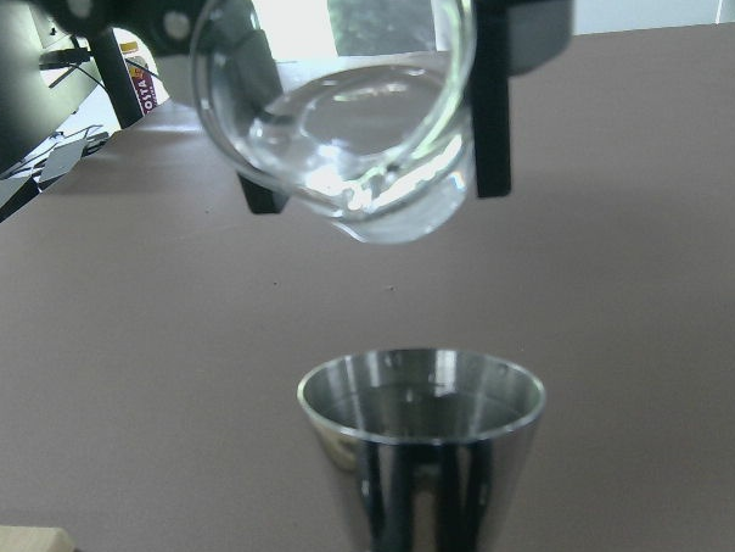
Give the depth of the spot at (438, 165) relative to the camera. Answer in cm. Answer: 11.7cm
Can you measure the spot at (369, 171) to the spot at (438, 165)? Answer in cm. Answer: 1.5cm
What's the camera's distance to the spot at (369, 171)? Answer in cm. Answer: 11.3cm
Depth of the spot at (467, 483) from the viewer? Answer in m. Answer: 0.098m
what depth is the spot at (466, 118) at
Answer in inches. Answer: 4.5in
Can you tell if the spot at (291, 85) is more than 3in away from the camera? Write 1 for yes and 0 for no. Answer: 1
